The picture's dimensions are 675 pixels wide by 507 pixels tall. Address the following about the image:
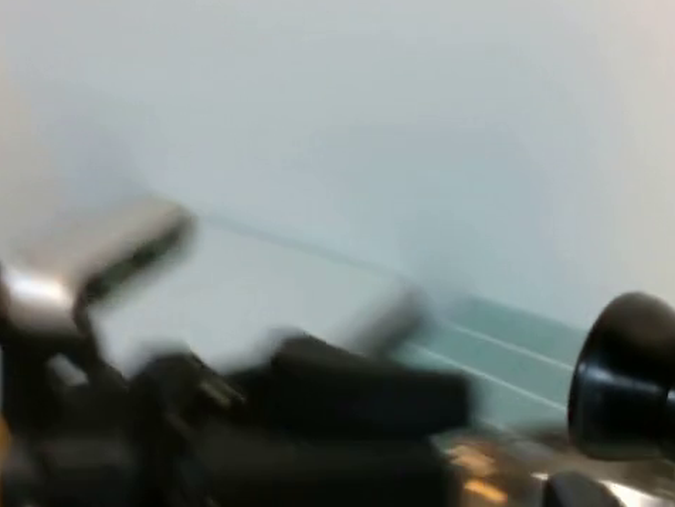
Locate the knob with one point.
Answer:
[637,377]

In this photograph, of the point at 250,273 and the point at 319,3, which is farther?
the point at 250,273

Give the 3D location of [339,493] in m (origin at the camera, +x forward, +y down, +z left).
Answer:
(0.225, 0.064, -0.001)

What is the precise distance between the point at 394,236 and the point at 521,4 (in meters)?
0.262

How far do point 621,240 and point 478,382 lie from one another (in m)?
0.150

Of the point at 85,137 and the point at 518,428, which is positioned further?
the point at 85,137

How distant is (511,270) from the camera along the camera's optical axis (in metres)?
0.740

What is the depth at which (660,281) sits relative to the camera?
66.1cm

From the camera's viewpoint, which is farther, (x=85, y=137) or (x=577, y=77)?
(x=85, y=137)

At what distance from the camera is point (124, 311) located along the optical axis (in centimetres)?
90.9

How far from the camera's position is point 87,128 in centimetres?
99.8

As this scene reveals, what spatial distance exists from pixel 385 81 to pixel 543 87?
0.438 ft

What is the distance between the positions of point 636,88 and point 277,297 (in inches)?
15.46

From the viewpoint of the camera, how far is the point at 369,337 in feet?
2.470

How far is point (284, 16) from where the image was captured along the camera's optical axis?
2.354 feet

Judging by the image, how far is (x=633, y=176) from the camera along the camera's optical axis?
622 mm

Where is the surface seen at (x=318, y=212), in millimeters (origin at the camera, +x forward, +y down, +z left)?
(843, -40, 19)

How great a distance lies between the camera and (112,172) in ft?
3.354
